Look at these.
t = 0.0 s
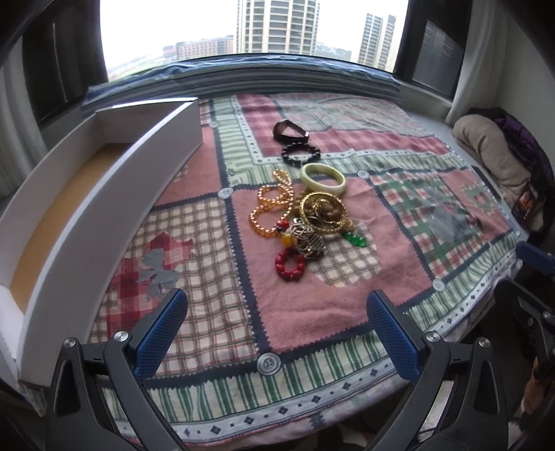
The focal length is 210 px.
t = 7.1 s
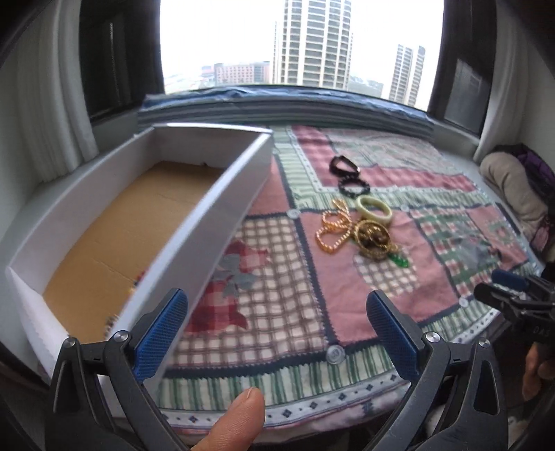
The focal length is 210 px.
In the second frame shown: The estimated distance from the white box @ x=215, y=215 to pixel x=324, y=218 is 19.2 cm.
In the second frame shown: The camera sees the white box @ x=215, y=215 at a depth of 24.4 cm.
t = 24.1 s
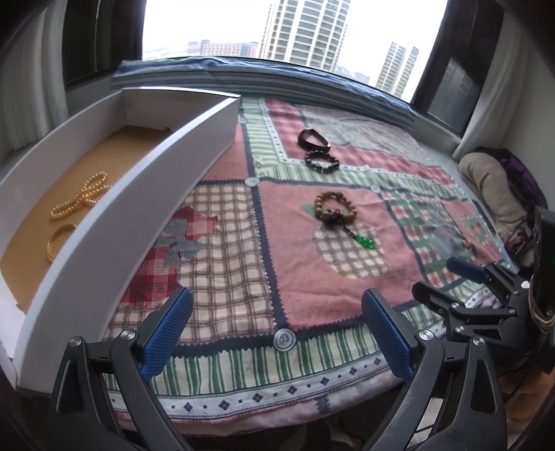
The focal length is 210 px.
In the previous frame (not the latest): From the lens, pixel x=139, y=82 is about 55.2 cm away.
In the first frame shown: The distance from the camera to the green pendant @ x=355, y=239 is 27.4 cm.
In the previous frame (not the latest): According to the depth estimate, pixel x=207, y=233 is 23.4 cm from the camera.
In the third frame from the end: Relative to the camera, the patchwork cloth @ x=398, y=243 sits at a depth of 27.3 cm.
